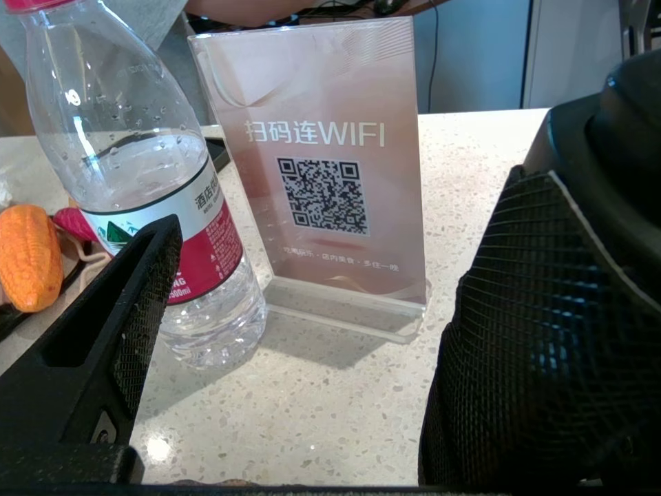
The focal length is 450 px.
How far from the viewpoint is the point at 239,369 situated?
257 mm

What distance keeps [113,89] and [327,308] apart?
0.170 metres

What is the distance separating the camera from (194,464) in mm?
216

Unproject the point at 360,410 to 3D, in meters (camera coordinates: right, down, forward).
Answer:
(0.015, 0.083, 0.228)

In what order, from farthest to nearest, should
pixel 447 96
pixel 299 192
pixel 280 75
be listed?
pixel 447 96 > pixel 299 192 > pixel 280 75

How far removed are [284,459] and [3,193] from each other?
386 mm

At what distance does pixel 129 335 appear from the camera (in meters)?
0.091

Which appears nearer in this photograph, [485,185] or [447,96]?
[485,185]

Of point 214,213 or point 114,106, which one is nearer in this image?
point 114,106

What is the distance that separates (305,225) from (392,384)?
0.099 m

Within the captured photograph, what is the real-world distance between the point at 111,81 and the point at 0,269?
0.736 ft

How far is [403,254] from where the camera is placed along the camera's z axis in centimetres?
24.4

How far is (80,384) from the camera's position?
0.072 m

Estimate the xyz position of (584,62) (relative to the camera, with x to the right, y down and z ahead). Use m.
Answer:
(0.757, -0.555, 1.375)

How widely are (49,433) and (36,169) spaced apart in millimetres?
564

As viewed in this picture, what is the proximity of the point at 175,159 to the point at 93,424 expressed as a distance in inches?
5.06

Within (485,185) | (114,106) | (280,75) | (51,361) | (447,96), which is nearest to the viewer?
(51,361)

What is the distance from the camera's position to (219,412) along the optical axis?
0.237 meters

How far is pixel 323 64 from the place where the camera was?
185 mm

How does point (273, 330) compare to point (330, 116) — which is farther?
point (273, 330)

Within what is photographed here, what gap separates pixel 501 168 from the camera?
0.348 m

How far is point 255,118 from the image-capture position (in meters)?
0.219

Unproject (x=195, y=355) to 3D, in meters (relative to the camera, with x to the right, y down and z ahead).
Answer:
(-0.075, 0.060, 0.247)
